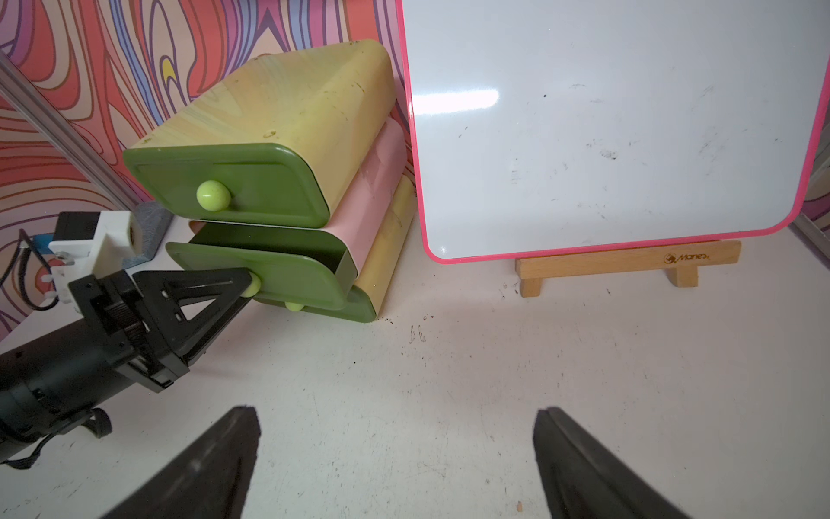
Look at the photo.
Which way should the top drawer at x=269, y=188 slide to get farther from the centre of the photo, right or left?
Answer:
Left
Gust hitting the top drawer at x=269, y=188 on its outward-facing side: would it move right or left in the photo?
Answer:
Right
